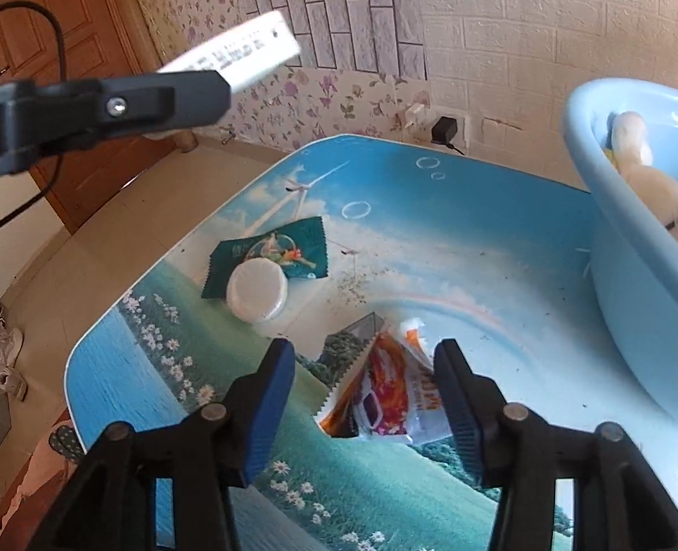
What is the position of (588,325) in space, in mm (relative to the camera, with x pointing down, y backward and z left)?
(28, -142, -129)

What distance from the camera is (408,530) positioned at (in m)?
0.106

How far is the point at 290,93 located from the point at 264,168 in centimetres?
44.0

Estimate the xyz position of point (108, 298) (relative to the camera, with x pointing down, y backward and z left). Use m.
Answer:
(0.106, -1.156, 0.937)

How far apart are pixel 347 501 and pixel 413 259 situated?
13.9 centimetres

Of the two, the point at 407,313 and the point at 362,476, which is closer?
the point at 362,476

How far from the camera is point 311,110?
40.71 inches

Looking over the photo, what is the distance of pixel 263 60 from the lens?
99mm

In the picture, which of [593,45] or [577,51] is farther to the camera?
[577,51]

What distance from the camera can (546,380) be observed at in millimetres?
132

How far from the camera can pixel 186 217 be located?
134.4cm

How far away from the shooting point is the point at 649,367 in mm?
94

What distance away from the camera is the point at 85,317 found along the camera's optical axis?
1124 millimetres

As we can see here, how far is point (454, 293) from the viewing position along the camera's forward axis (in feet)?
0.583

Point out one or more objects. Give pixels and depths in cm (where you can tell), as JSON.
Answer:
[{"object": "orange snack packet", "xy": [391, 393], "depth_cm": 11.2}, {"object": "round white lid", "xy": [257, 290], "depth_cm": 19.4}, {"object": "green sachet", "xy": [279, 247], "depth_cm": 21.7}, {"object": "brown door", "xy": [88, 39]}]

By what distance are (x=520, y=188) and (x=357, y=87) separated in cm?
76.6

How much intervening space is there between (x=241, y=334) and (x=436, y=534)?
14.5cm

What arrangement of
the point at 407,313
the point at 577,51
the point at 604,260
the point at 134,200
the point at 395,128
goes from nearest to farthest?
the point at 604,260 → the point at 407,313 → the point at 577,51 → the point at 395,128 → the point at 134,200
